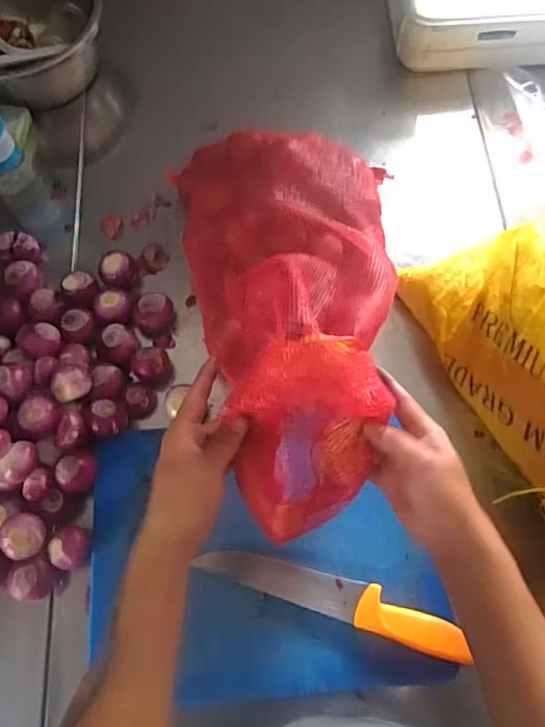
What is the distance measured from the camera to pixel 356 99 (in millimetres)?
867

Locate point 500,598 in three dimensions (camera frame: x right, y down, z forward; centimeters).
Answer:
(18.6, 19.2, 45.1)

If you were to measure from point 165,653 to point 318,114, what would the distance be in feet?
2.478

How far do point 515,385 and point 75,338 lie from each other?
1.728 feet

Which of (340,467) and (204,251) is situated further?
(204,251)

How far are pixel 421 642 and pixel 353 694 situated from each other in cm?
9.3

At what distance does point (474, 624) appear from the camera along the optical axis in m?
0.461

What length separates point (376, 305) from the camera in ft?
1.765

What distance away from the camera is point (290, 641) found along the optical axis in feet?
1.960

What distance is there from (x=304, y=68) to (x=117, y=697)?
0.921 metres

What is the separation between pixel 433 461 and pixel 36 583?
0.448 meters

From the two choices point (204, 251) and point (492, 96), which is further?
point (492, 96)

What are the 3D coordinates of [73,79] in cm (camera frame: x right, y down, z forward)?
(-30.5, -43.5, 84.5)

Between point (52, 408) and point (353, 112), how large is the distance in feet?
2.041

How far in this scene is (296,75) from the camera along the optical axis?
91.6 cm

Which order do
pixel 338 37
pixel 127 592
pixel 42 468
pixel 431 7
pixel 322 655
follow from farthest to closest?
pixel 338 37
pixel 431 7
pixel 42 468
pixel 322 655
pixel 127 592

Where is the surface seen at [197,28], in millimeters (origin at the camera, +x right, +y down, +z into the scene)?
(-134, -598, 986)

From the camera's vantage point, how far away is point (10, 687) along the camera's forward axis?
59.4 cm

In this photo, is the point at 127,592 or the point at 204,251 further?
the point at 204,251

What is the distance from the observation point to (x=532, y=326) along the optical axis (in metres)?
0.567

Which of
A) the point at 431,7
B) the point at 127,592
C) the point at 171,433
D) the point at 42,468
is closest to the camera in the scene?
the point at 127,592

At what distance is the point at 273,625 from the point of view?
2.004 feet

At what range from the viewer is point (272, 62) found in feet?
3.061
